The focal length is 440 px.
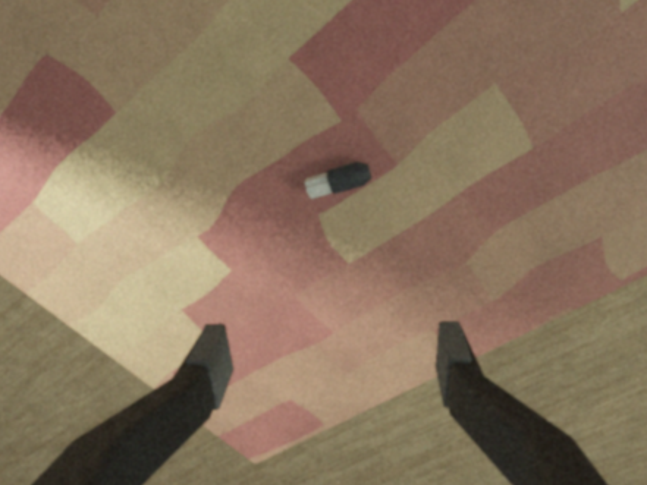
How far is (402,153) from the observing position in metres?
0.277

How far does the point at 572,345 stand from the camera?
4.034 feet

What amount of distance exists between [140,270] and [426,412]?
130.6cm

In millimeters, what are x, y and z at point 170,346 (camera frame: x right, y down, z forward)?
(-126, 88, 382)

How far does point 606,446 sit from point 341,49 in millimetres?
1715

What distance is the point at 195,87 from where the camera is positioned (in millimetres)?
273

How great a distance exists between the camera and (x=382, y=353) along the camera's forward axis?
361 mm

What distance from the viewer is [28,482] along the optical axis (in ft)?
6.114

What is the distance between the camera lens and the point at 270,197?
303 millimetres

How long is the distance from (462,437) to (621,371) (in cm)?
55.0

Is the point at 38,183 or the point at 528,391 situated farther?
the point at 528,391

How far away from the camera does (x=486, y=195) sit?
0.929 ft

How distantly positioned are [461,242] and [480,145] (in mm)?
69

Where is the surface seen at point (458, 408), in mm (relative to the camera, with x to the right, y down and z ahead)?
(37, 45, 115)

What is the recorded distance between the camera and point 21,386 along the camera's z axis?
5.152ft

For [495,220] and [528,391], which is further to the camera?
[528,391]
